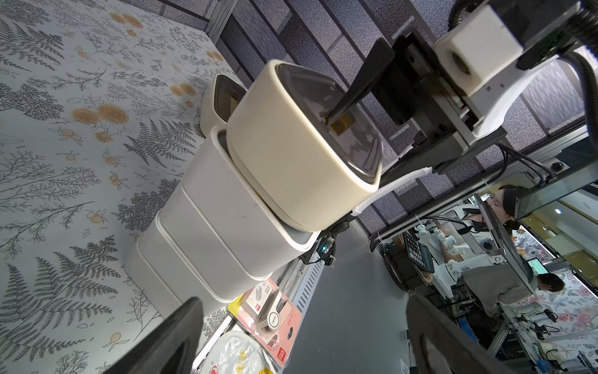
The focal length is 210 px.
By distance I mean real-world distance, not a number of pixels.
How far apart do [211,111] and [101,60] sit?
0.690 ft

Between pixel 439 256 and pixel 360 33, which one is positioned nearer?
pixel 360 33

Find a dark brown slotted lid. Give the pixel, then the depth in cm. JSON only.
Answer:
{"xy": [315, 102], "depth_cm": 14.7}

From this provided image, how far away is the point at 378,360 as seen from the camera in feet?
1.699

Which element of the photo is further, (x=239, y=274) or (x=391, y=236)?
(x=391, y=236)

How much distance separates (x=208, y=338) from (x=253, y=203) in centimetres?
25.0

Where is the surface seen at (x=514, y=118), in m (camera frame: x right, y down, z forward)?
(0.613, -0.181, 0.605)

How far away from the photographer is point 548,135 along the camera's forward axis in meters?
0.589

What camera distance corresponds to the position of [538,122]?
58.9 centimetres

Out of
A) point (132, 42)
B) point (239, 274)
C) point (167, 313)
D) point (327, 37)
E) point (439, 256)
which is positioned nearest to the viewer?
point (239, 274)

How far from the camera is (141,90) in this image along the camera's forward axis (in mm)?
437

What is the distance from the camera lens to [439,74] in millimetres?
178

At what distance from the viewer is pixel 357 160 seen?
0.466 ft

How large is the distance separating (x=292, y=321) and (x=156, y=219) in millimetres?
303

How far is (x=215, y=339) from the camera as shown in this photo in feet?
0.986

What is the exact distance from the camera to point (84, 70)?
37.1cm

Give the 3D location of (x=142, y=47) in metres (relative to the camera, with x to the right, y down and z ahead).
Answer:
(-0.385, -0.312, 0.506)

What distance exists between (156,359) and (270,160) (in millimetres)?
102
